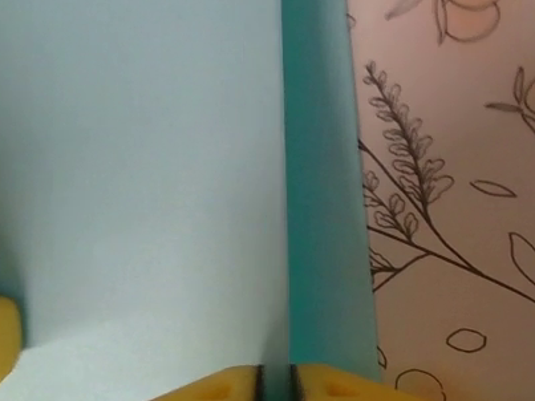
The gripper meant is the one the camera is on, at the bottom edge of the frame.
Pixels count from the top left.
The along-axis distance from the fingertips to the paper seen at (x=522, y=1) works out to 0.008 m.
